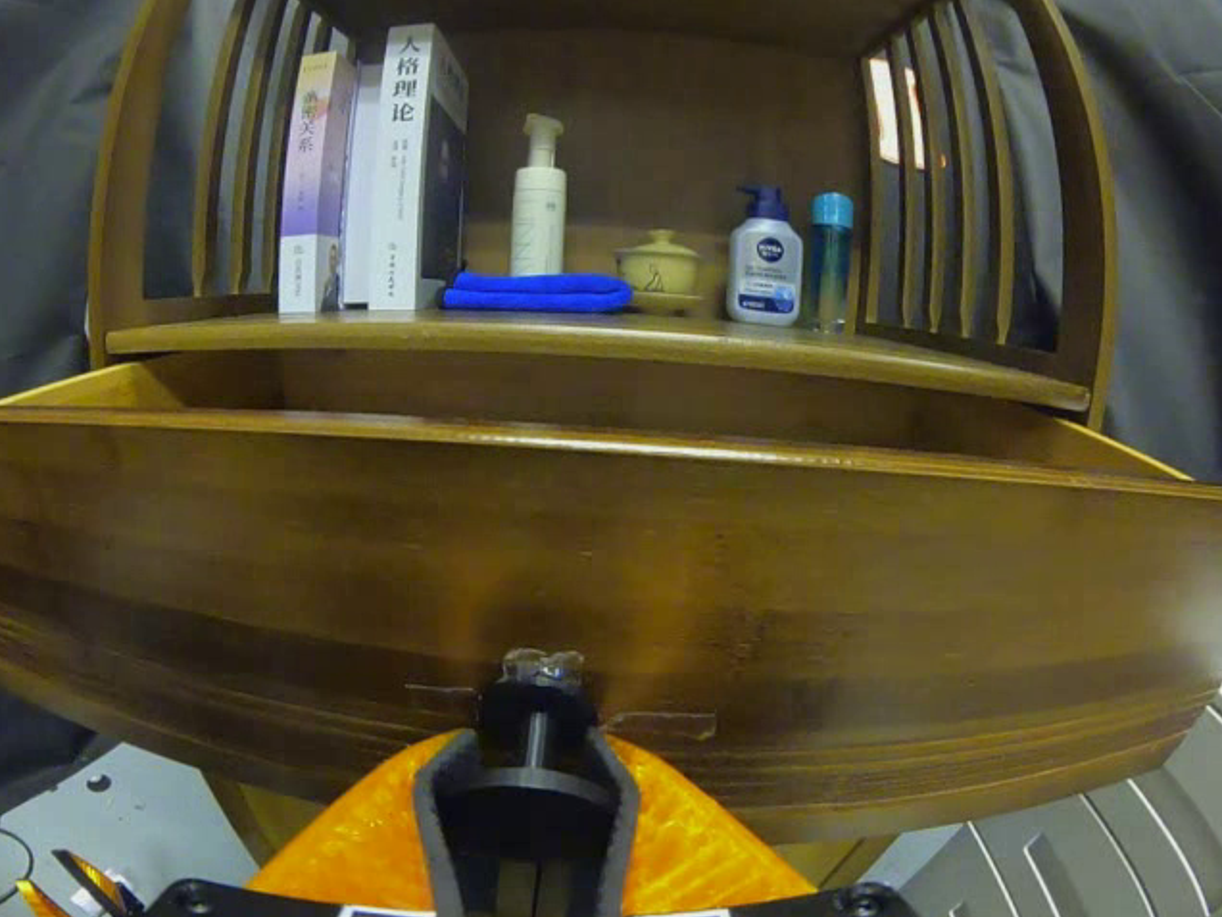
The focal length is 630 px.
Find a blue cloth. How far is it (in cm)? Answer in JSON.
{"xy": [585, 293], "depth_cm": 42.7}
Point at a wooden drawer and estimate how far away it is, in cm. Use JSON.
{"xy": [902, 600], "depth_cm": 12.8}
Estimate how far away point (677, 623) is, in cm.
13.5
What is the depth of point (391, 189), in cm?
37.6
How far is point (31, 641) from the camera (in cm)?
16.0
